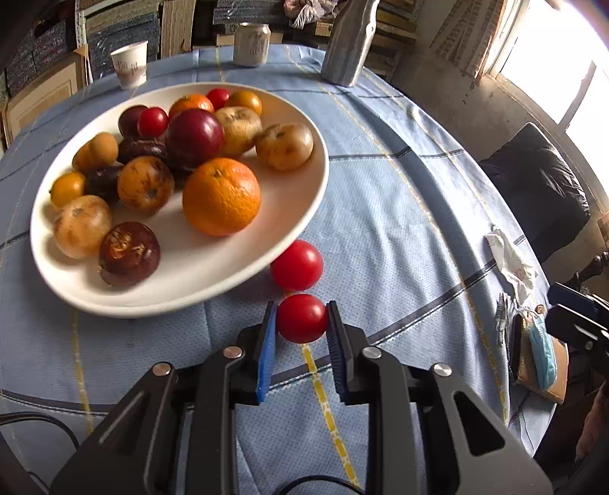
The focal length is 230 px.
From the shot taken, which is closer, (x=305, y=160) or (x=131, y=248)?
(x=131, y=248)

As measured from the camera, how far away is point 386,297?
0.507ft

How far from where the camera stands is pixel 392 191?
210 millimetres

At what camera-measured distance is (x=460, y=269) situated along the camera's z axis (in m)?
0.180

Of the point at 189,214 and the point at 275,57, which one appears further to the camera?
the point at 275,57

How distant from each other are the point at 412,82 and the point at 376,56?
0.340 meters

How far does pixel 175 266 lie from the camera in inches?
4.93

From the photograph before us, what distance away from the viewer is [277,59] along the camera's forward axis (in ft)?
1.206

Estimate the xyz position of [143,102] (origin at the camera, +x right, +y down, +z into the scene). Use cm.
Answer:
(-17.6, -16.6, 17.6)

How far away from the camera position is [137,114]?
151 mm

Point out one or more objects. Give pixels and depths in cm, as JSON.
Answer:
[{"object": "blue tablecloth", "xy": [399, 228], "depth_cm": 18.8}]

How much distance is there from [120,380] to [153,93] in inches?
10.89

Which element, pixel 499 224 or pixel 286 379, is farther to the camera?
pixel 499 224

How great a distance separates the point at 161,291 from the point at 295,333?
7.5cm

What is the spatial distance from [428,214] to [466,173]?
0.485 feet

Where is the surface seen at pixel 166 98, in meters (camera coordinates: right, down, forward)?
(-0.152, -0.171, 0.189)

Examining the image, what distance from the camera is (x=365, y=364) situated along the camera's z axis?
74mm

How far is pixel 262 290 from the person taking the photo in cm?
14.1
